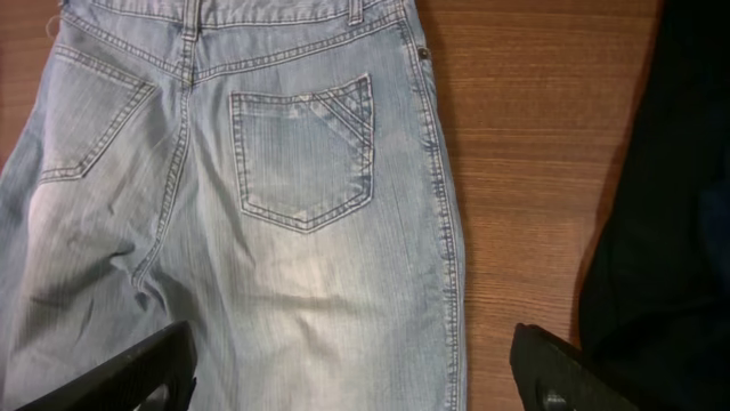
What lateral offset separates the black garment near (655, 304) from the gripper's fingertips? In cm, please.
right 20.9
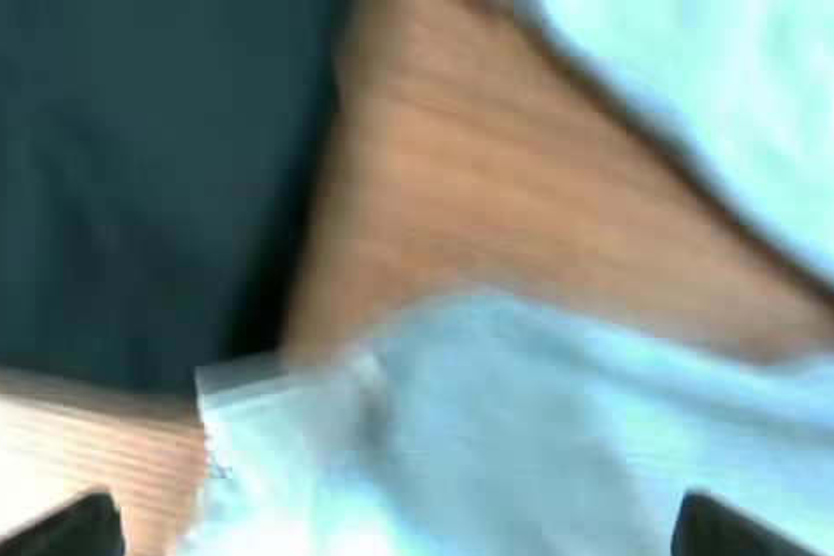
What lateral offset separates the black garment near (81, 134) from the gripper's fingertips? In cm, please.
left 6.2
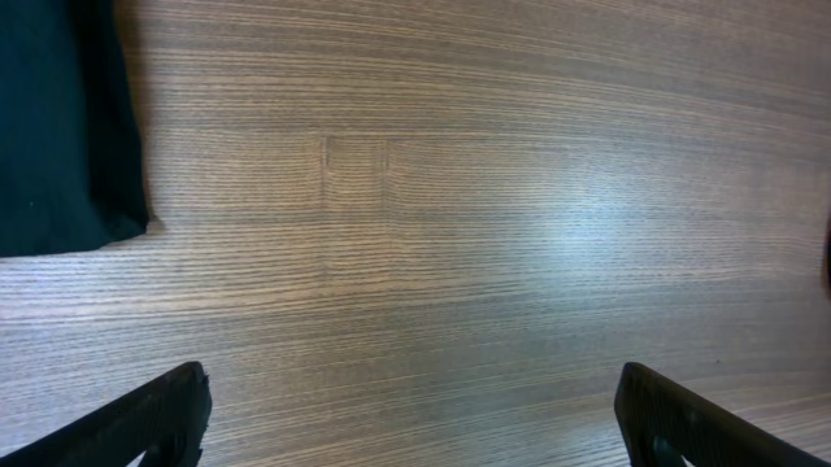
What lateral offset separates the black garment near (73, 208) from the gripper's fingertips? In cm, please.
left 14.8
